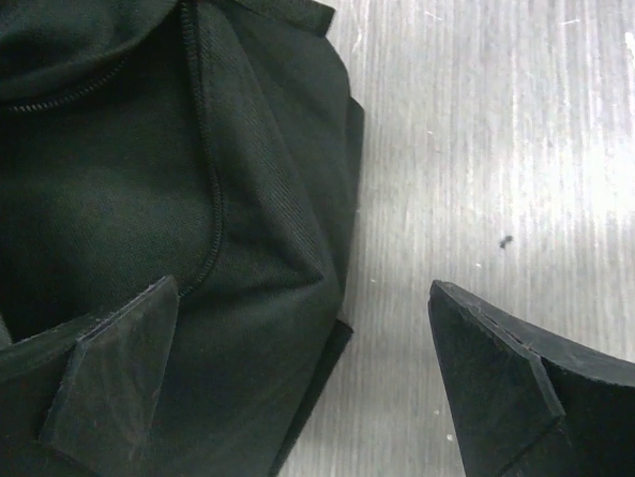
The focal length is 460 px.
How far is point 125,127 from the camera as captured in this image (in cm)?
15.5

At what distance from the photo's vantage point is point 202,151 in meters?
0.162

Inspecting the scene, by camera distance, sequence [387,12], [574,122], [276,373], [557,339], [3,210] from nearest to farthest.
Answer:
1. [557,339]
2. [3,210]
3. [276,373]
4. [574,122]
5. [387,12]

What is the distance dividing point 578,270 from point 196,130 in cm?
16.6

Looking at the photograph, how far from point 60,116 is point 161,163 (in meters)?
0.035

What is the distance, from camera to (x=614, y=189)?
197mm

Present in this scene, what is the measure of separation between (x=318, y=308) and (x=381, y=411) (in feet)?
0.241

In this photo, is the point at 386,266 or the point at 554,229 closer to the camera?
the point at 554,229

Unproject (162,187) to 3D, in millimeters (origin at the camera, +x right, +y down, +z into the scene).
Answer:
(-54, -18, 158)

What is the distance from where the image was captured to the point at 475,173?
0.228 m

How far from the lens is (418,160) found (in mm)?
245

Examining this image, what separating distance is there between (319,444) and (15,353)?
18.3 cm

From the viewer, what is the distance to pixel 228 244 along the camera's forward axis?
0.165 metres

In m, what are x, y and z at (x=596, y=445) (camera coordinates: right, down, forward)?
(0.038, 0.028, 0.064)

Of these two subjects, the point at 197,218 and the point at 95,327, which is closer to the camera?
the point at 95,327

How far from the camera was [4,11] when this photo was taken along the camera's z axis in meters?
0.137

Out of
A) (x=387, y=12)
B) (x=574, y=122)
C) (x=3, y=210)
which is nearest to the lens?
(x=3, y=210)

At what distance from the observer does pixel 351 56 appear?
28.0 centimetres

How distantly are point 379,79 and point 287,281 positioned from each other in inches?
5.88

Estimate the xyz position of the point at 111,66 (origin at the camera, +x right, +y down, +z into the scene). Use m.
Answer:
(-0.068, -0.057, 0.151)

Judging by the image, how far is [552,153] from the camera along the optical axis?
0.698 feet

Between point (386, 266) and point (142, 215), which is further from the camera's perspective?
point (386, 266)

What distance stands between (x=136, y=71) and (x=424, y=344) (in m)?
0.170
